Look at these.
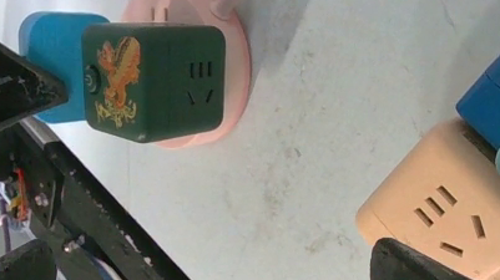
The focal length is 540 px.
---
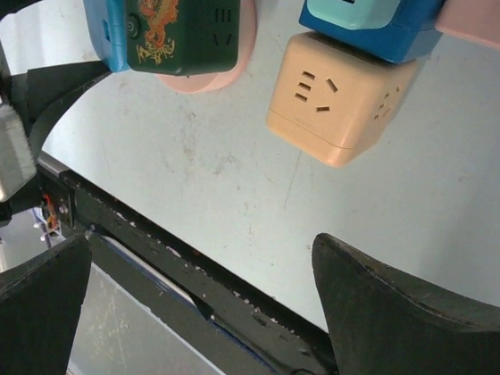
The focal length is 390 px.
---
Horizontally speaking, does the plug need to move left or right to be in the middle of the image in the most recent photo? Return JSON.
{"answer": "left"}
